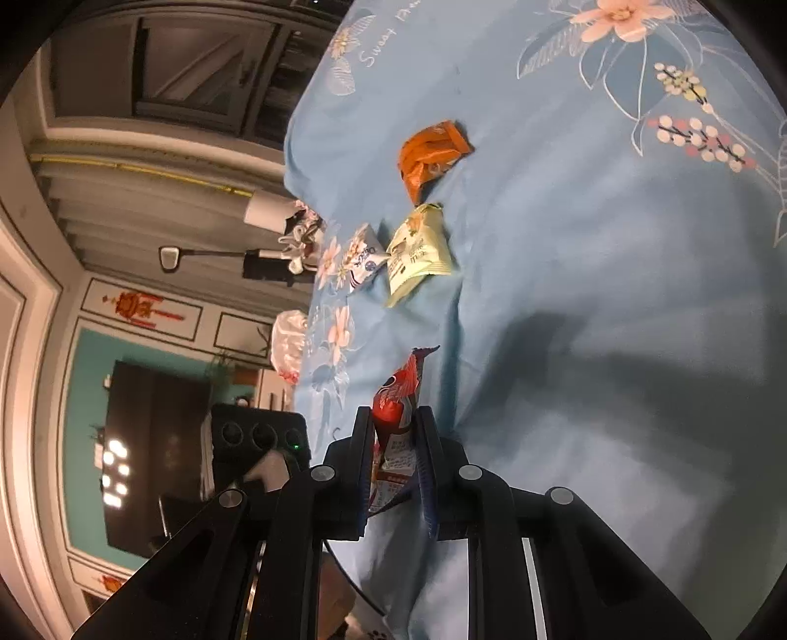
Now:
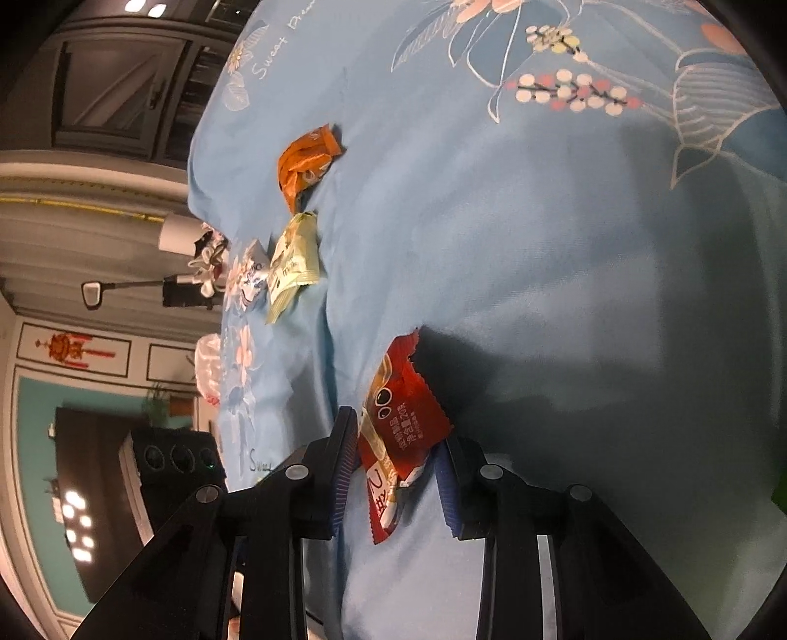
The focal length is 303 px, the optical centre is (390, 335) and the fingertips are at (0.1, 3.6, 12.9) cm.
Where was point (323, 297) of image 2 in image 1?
[456, 290]
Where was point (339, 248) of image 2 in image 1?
[477, 245]
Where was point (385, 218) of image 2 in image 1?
[529, 224]
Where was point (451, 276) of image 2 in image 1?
[596, 290]
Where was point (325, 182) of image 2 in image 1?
[452, 178]
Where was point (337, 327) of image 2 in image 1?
[469, 320]
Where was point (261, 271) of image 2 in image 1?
[375, 254]
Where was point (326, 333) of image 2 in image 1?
[455, 325]
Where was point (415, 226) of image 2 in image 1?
[560, 237]
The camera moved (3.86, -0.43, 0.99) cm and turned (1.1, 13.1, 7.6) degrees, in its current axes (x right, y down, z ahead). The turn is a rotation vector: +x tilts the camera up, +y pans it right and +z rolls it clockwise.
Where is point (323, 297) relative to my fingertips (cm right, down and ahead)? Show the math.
In image 1: (456, 290)
Lens distortion: small
With the camera's turn undone = (456, 290) rotated by (-1.1, -13.1, -7.6) degrees = (380, 293)
Parallax in x = 380 − 323 = 57 px
Pixels from centre = 380 − 390 = -10 px
Depth = (focal length × move right − pixels from centre × move ahead) ÷ parallax = (303 × 3.86 − (-10) × 0.99) ÷ 57 = (1169.58 − (-9.9)) ÷ 57 = 1179.48 ÷ 57 = 20.7 cm
Right of the camera = (x − centre x) × depth ÷ focal length = (323 − 390) × 20.7 ÷ 303 = -4.6 cm
Down from the camera = (y − centre y) × depth ÷ focal length = (297 − 335) × 20.7 ÷ 303 = -2.6 cm
Offset = (right, down, depth) − fingertips = (-4.6, -2.6, 20.7) − (0.1, 3.6, 12.9) = (-4.7, -6.2, 7.8) cm
Would the fingertips close on that exact spot? no
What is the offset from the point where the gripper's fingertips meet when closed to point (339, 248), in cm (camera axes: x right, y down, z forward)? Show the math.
In image 1: (477, 245)
Lens distortion: too large to triangulate
Depth by eye ≈ 20.2 cm
Right of the camera ≈ -3.5 cm
Down from the camera ≈ -6.0 cm
Offset = (right, down, depth) − fingertips = (-3.5, -6.0, 20.2) − (0.1, 3.6, 12.9) = (-3.6, -9.6, 7.3) cm
Would the fingertips close on that exact spot? no
